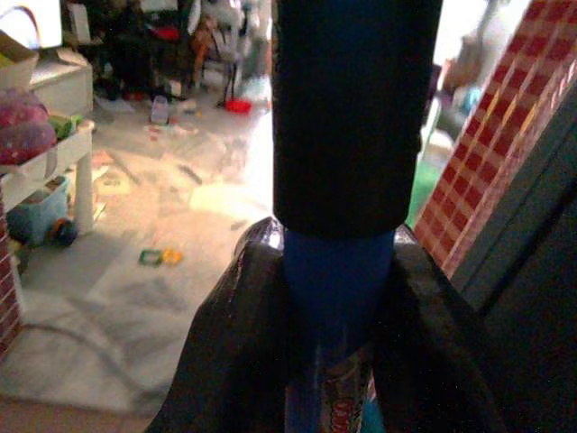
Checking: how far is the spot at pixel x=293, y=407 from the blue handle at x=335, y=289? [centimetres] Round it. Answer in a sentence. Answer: The vector from the spot at pixel x=293, y=407 to the blue handle at x=335, y=289 has a length of 4 cm.
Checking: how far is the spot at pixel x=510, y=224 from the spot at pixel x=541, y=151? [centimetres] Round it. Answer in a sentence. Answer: The vector from the spot at pixel x=510, y=224 to the spot at pixel x=541, y=151 has a length of 12 cm.
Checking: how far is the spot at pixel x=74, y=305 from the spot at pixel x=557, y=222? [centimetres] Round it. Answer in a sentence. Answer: The vector from the spot at pixel x=74, y=305 to the spot at pixel x=557, y=222 has a length of 114 cm.
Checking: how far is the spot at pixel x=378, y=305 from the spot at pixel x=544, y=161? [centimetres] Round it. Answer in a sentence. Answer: The vector from the spot at pixel x=378, y=305 to the spot at pixel x=544, y=161 has a length of 59 cm.
